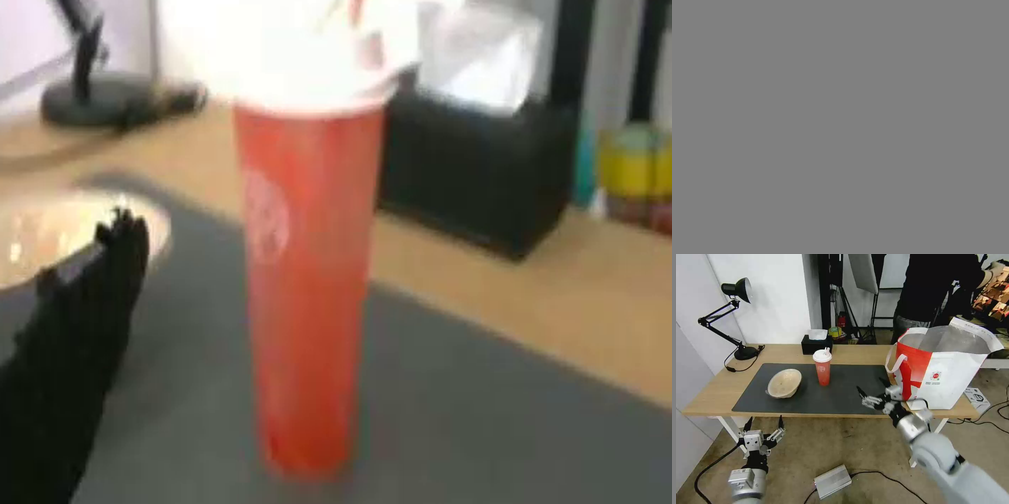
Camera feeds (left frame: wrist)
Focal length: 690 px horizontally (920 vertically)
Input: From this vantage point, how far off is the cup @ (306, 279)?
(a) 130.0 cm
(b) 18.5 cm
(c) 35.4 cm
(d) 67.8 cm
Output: c
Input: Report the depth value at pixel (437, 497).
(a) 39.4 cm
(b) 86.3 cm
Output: a
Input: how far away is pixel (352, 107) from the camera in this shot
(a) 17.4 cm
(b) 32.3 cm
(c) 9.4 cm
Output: b
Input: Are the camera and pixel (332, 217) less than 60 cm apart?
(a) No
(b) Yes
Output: b
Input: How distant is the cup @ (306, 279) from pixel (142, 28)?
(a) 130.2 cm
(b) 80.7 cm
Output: b
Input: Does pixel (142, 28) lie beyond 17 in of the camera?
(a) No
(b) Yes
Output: b
